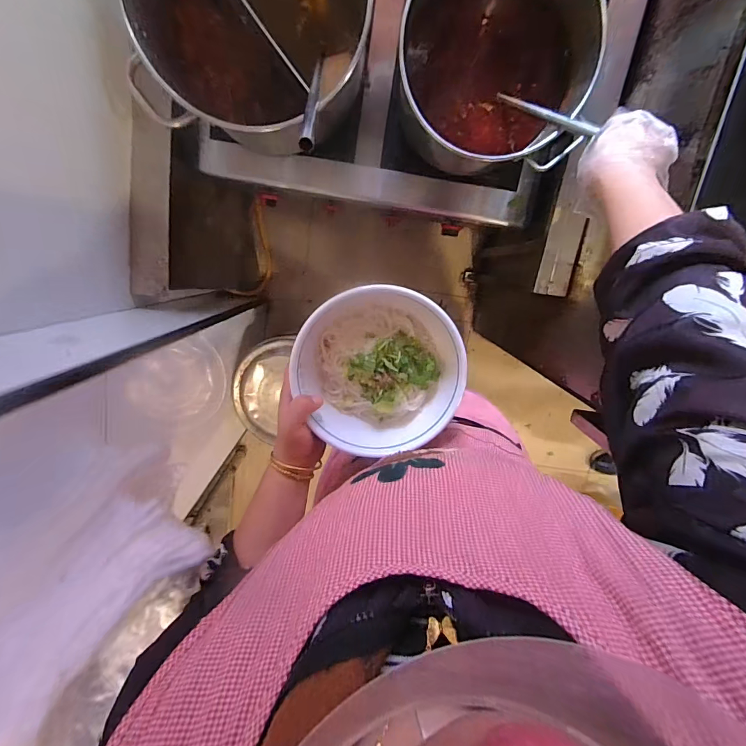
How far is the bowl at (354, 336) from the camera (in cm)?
46.3
